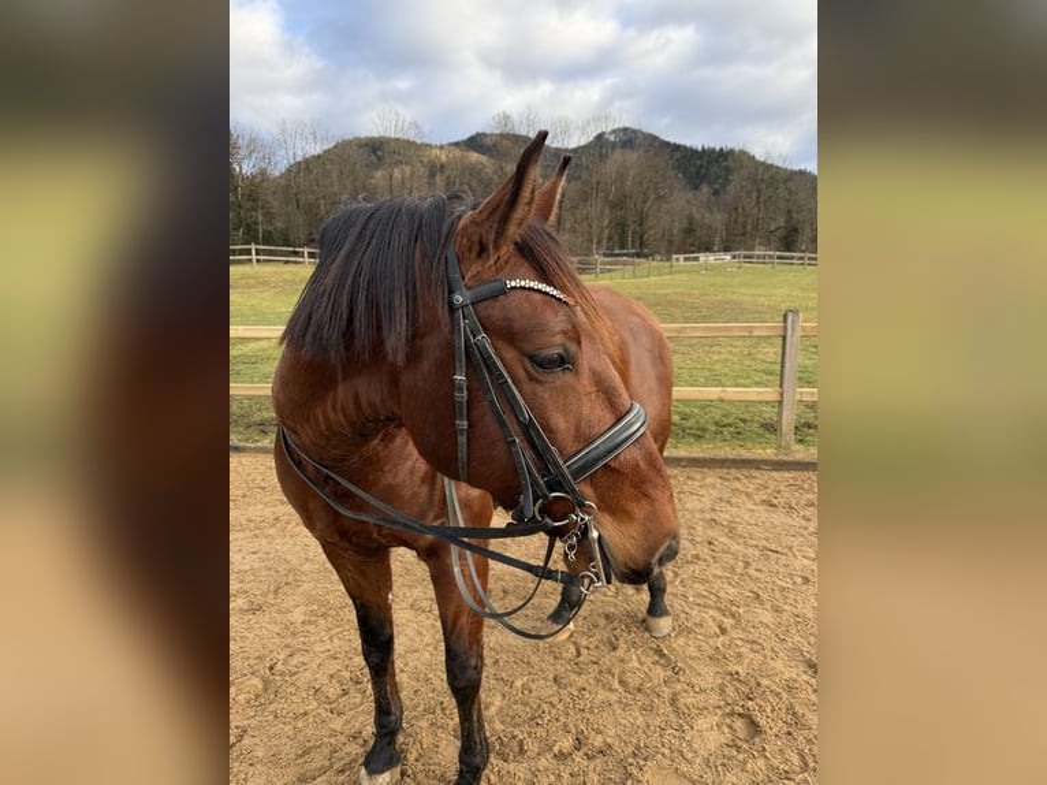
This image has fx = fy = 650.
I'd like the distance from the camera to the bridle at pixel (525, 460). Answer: It's about 100.7cm away.
